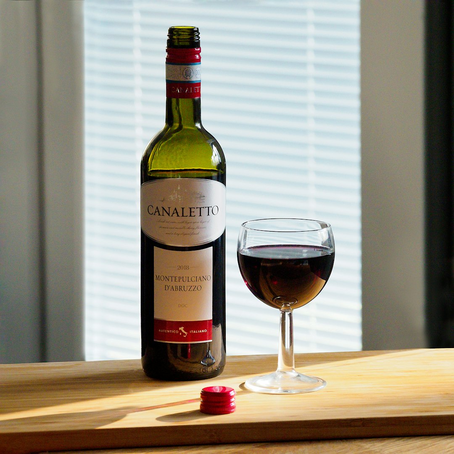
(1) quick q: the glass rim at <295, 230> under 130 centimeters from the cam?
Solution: yes
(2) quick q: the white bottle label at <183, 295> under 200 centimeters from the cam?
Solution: yes
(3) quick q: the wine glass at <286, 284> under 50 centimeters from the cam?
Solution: no
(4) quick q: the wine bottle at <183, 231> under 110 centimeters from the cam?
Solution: yes
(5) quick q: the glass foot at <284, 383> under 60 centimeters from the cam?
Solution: no
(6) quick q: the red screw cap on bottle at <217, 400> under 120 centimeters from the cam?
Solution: yes
